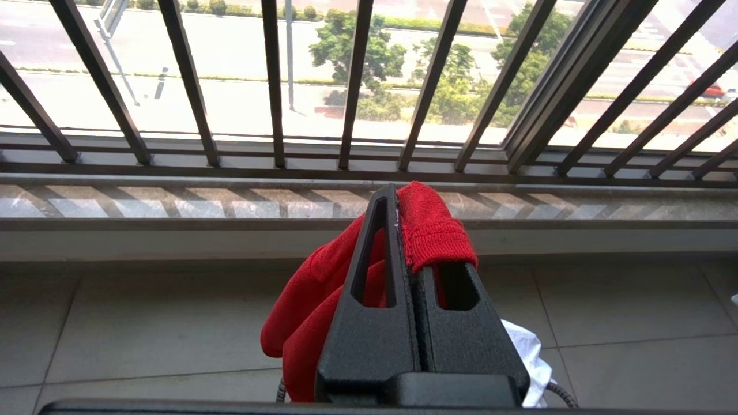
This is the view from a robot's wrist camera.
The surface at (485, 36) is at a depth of 62.2 cm.
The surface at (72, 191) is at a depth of 77.2 cm.
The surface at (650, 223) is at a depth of 102.4 cm.
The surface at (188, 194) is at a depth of 81.1 cm.
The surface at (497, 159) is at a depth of 89.3 cm.
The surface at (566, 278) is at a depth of 113.2 cm.
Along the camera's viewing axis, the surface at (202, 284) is 91.2 cm out.
